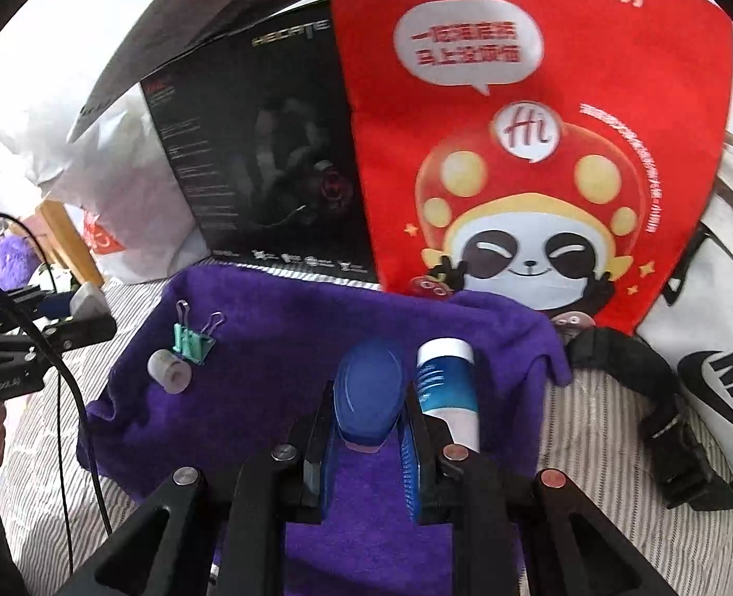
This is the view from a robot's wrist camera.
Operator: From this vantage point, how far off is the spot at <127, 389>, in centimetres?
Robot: 21.8 cm
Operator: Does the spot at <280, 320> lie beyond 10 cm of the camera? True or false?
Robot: true
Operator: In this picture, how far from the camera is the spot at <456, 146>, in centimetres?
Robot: 16.0 cm
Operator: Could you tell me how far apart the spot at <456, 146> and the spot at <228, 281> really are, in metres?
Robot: 0.224 m
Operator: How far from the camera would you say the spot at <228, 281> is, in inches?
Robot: 10.9 in
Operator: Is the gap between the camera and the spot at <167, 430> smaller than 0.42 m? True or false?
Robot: true
